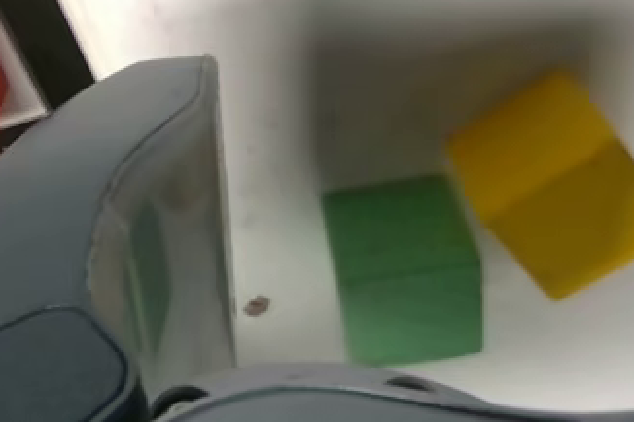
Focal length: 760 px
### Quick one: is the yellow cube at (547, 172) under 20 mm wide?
Nope

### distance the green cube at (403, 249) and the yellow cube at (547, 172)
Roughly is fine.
45 mm

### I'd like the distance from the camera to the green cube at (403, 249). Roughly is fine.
216 mm

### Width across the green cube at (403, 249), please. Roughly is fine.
38 mm

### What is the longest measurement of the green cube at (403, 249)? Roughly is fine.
54 mm

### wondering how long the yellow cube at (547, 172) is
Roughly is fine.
54 mm

